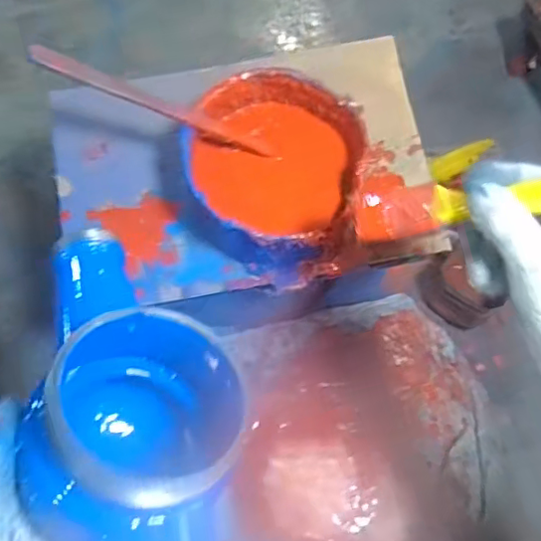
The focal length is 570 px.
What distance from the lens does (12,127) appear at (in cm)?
95.3

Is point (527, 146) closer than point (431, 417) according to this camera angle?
No

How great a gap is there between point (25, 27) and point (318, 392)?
825 millimetres

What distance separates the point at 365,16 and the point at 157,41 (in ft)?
1.250

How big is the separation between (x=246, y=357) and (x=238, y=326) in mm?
42

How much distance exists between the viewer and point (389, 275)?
2.632 ft

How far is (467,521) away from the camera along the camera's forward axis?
2.120 ft

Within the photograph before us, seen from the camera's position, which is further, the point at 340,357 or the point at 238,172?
the point at 340,357

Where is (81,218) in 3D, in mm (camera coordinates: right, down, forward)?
(-190, -52, 575)

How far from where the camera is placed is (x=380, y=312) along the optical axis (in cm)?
77.8

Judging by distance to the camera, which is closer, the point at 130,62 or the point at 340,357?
the point at 340,357

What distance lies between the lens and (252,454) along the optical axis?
2.332 feet

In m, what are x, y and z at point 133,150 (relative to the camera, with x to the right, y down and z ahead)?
(-0.143, -0.125, 0.598)

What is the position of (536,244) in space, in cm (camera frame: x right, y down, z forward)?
(15.3, -1.5, 32.8)

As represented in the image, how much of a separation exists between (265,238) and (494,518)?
44.4 cm

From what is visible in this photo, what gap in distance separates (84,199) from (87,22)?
22.51 inches

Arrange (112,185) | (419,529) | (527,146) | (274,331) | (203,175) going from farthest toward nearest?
(527,146) > (274,331) > (419,529) > (112,185) > (203,175)

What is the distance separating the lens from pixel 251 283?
56.1 centimetres

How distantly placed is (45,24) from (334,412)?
0.835 metres

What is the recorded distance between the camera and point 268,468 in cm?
70.2

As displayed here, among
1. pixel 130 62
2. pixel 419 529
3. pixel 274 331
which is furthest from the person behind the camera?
pixel 130 62

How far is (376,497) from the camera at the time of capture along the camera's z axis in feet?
2.233

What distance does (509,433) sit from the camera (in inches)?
28.31
